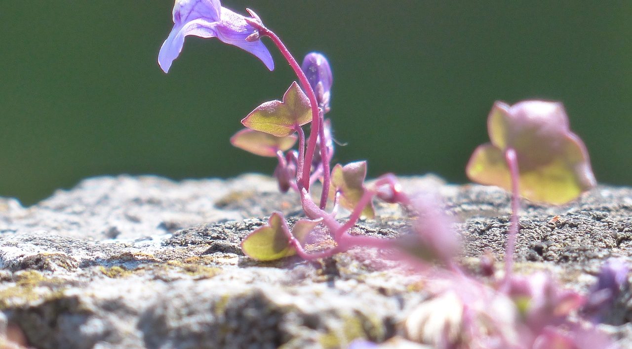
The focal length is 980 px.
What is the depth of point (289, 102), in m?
0.108
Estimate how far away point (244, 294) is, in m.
0.085
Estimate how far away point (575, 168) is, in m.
0.088
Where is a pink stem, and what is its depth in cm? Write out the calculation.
Pixel: (309, 96)
Endpoints: (261, 23), (308, 190)
Size in pixels = √((308 − 261)² + (190 − 23)²) = 173 px
True size ≈ 1.9 cm
Depth = focal length × true size / size in pixels = 980 × 1.9 / 173 = 10.8 cm
